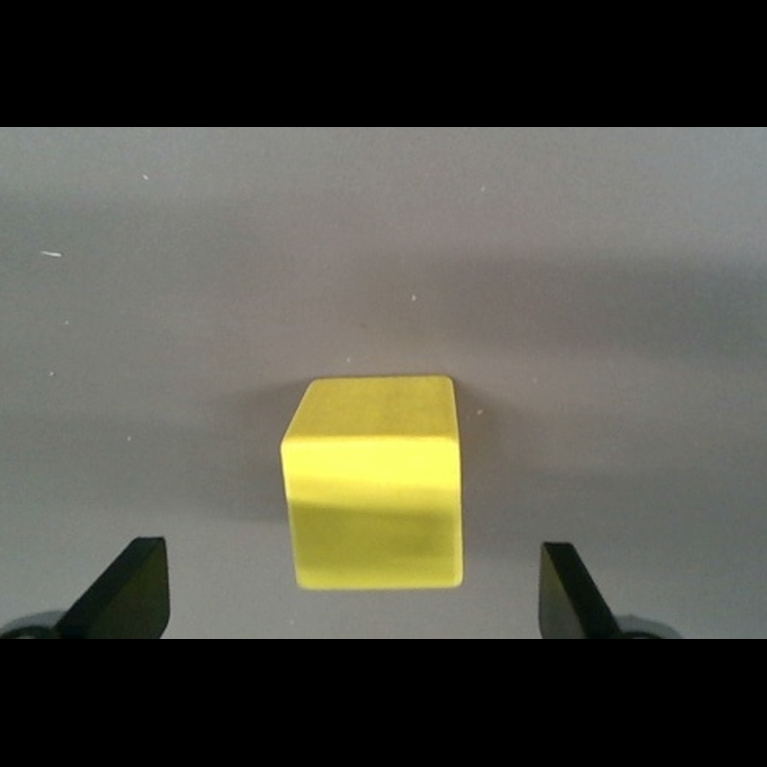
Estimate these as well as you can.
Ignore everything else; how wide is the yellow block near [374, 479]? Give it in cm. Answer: 4.9 centimeters.
